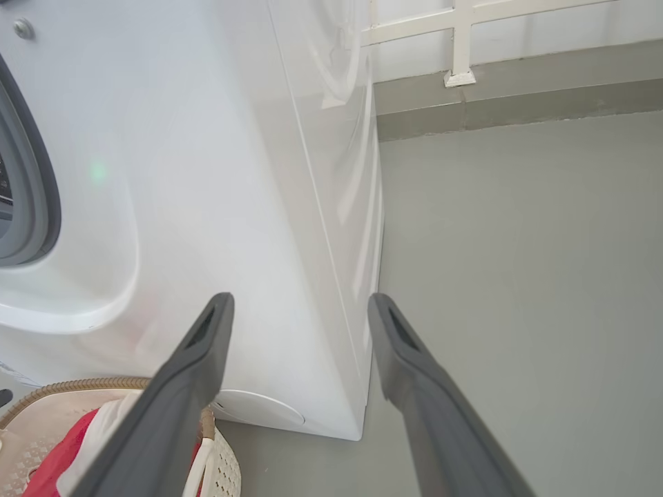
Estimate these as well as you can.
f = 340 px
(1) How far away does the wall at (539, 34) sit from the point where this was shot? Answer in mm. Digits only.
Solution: 935
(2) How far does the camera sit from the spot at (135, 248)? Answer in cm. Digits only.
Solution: 20.4
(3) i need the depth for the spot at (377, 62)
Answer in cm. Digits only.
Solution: 95.5
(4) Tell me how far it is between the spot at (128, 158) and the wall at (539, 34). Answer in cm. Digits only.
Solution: 113.9
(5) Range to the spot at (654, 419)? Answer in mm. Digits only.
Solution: 381
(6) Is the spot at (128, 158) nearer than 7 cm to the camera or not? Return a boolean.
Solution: False
